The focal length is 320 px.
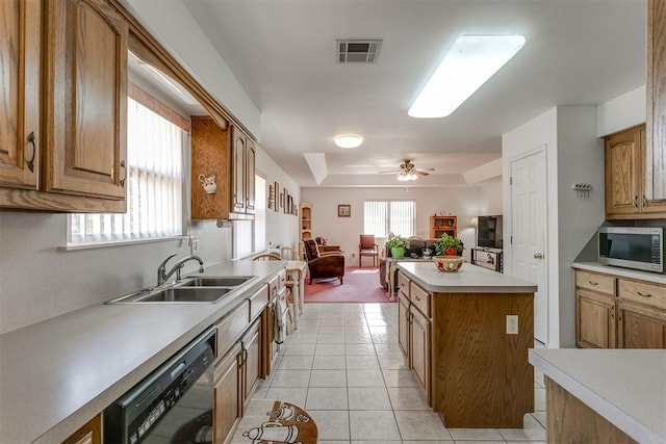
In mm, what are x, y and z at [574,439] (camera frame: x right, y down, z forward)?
(656, 590, 875)

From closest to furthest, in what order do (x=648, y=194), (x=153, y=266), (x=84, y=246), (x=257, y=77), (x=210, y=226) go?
(x=648, y=194), (x=84, y=246), (x=153, y=266), (x=257, y=77), (x=210, y=226)

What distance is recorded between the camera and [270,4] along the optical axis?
168 cm

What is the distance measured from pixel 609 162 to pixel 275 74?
132 inches

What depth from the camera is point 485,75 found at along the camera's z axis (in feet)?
7.91

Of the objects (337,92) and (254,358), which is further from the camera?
(337,92)

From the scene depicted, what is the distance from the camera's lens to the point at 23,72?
869 millimetres

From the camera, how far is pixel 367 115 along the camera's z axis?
337 cm

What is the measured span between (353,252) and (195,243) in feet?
26.2

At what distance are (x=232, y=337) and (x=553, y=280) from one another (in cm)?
322

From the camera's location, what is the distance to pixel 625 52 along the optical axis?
221 centimetres

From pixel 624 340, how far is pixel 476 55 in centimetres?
263

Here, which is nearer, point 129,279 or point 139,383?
point 139,383

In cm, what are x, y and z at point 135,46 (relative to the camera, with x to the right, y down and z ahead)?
(-89, -79, 146)

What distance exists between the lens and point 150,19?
1.37 metres

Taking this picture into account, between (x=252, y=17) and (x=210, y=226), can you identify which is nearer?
(x=252, y=17)

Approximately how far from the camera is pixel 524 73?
2.48m

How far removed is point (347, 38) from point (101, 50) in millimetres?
1319

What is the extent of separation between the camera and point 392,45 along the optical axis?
203 cm

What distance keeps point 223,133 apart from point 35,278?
176cm

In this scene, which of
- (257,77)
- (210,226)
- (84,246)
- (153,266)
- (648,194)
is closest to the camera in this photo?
(648,194)

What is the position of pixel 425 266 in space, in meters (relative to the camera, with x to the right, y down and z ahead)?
(0.86, 0.42, 3.03)

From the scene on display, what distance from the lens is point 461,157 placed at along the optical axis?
6.78 metres
